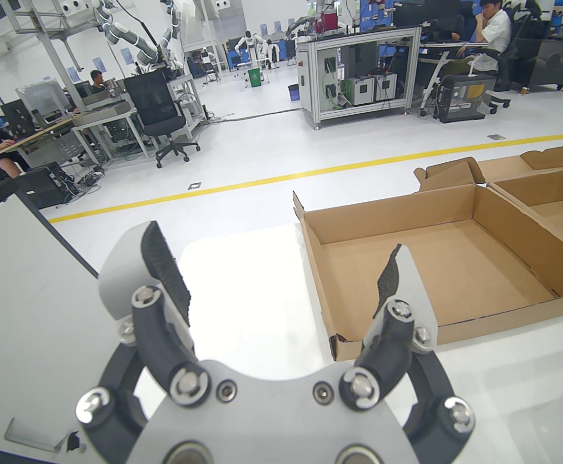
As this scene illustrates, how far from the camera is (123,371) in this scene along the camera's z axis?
70mm

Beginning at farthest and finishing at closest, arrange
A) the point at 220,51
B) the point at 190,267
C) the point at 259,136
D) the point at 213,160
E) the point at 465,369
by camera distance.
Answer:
the point at 220,51 > the point at 259,136 > the point at 213,160 > the point at 190,267 > the point at 465,369

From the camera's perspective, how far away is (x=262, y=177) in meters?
2.181

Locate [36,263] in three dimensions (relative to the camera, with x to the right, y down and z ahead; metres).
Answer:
(-0.446, 0.058, 0.373)

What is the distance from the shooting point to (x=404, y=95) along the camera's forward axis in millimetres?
2893

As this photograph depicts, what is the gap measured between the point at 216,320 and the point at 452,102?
3.369m

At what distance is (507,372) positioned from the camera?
0.748 feet

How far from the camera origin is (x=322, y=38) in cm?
247.1

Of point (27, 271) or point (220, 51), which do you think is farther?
point (220, 51)

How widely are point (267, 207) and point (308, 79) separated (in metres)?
1.904

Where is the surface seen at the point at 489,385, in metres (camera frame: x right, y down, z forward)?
(0.218, 0.161, 0.223)

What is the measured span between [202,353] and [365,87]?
3.268 meters

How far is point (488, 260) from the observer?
1.120ft

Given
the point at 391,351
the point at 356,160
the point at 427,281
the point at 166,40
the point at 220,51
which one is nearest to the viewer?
the point at 391,351

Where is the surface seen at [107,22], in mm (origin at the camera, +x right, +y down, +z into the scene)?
(-2079, -2517, 2420)

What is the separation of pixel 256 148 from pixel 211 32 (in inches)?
195.61

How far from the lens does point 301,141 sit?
8.761ft

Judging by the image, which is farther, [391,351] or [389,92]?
[389,92]

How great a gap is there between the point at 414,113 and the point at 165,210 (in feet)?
10.367

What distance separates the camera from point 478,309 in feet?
0.942

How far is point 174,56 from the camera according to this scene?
3.515 m

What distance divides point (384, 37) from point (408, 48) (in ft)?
1.347

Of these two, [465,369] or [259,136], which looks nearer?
[465,369]
